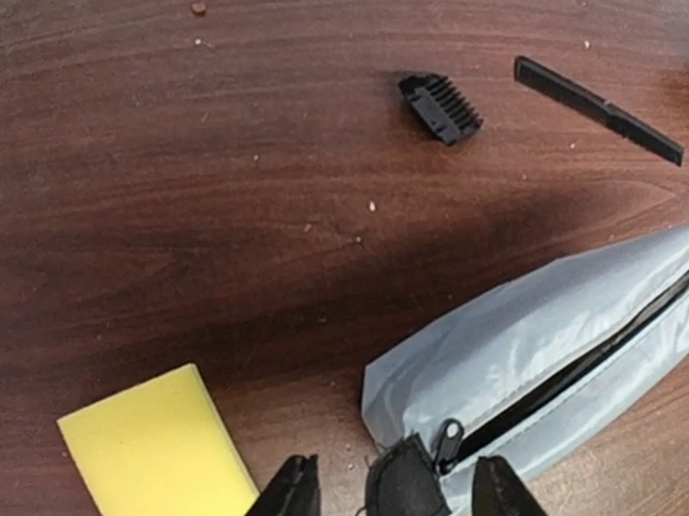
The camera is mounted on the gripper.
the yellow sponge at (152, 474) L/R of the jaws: left
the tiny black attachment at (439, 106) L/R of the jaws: right
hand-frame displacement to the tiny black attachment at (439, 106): 2.7 cm right / 2.8 cm up / 24.7 cm forward
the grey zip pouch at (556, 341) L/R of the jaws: right
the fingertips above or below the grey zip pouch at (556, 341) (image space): below
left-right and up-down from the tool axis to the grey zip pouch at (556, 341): 6.0 cm right / 2.7 cm down
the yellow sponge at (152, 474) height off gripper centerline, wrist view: 8.6 cm down
